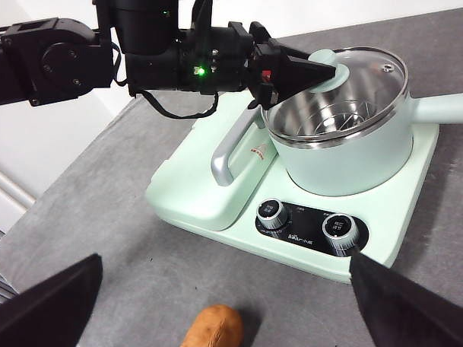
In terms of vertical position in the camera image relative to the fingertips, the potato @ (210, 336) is further down.
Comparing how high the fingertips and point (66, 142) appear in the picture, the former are lower.
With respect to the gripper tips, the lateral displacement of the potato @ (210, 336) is 1.6 cm left.
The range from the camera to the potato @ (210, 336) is 36.3 cm.
